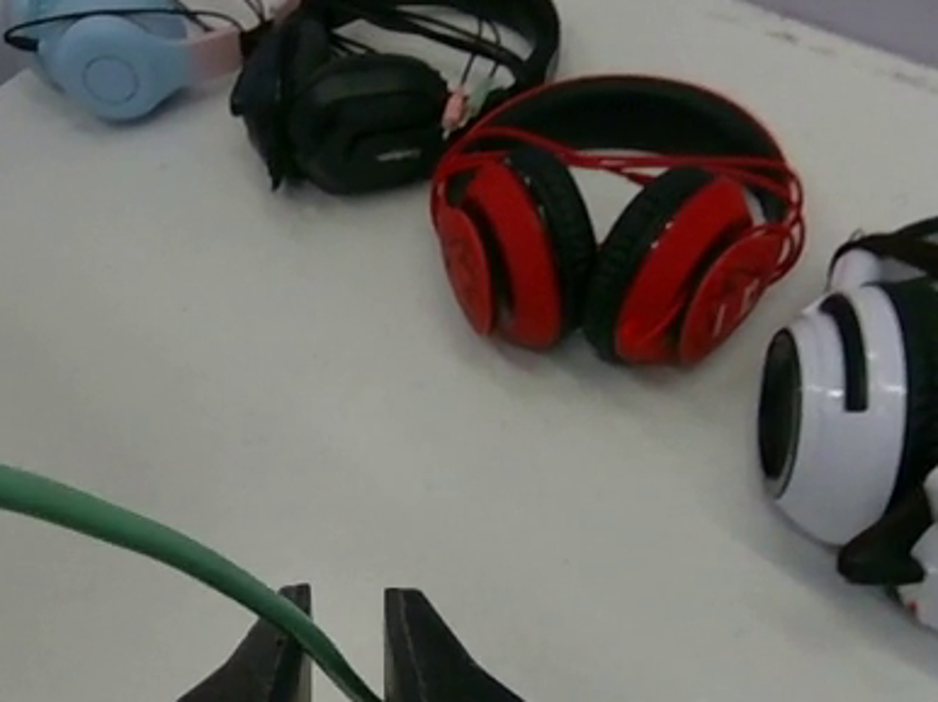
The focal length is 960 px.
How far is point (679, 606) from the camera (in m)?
0.385
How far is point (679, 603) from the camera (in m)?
0.385
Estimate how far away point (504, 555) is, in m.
0.411
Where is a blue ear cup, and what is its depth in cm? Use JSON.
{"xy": [115, 64], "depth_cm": 57.2}
